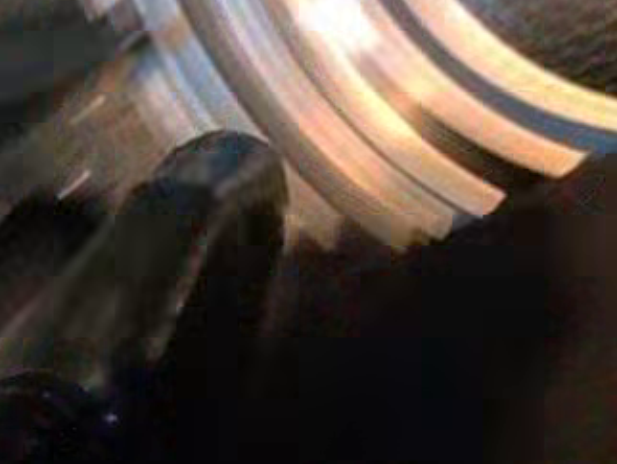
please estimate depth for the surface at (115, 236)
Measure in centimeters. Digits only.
7.3
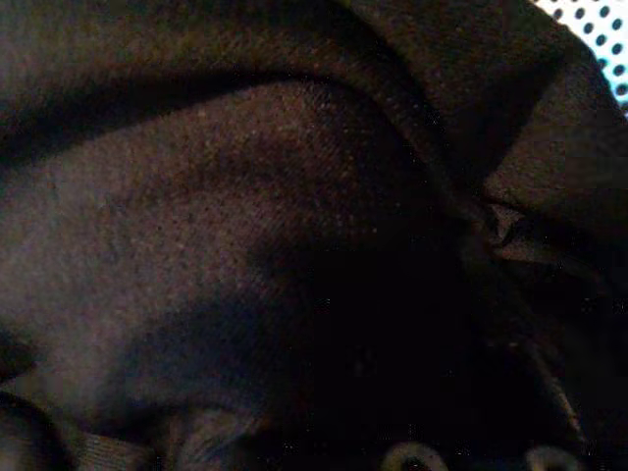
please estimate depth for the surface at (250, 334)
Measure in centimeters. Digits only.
5.8
